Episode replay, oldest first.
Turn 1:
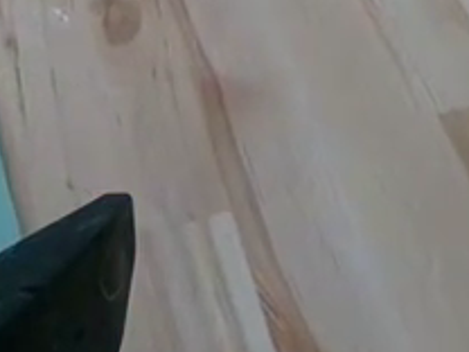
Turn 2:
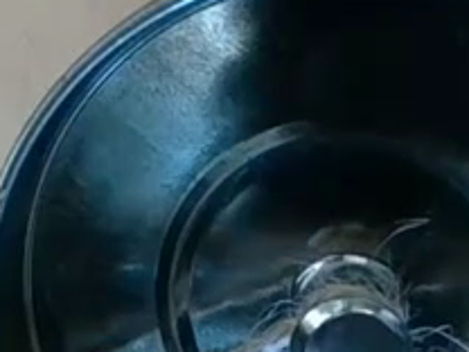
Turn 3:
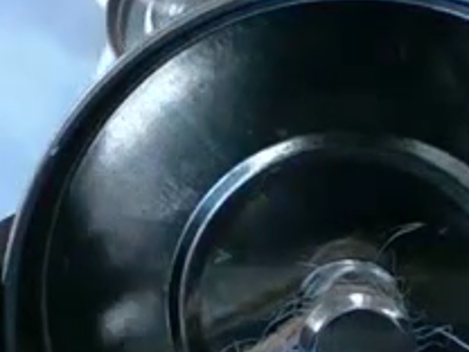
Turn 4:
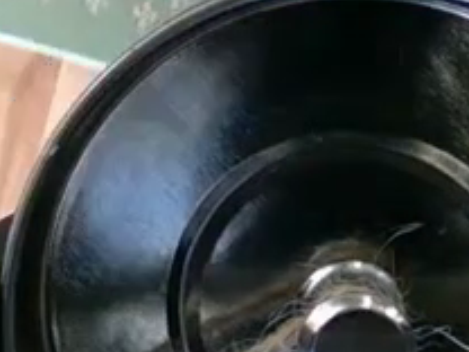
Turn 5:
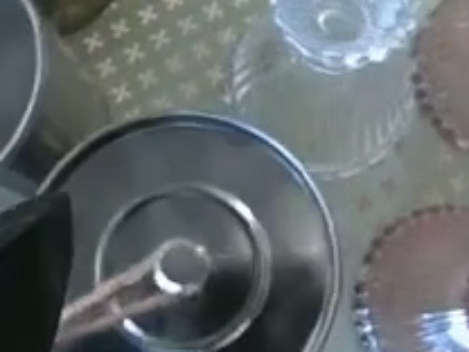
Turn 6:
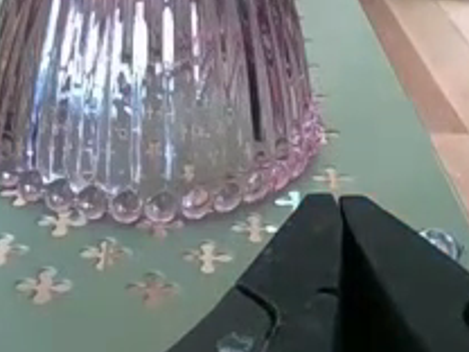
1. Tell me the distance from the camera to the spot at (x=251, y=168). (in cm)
13.0 centimetres
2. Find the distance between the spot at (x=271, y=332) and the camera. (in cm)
6.7 centimetres
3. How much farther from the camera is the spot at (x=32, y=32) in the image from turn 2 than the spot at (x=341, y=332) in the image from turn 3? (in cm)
9.1 centimetres
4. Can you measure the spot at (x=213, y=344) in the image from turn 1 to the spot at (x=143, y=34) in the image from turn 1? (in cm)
14.6 centimetres
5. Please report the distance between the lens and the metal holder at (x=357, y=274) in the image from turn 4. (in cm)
8.0 centimetres
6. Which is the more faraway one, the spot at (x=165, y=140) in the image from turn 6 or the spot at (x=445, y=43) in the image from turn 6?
the spot at (x=445, y=43) in the image from turn 6
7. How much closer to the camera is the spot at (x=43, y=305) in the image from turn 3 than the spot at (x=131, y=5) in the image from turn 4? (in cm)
13.1 centimetres
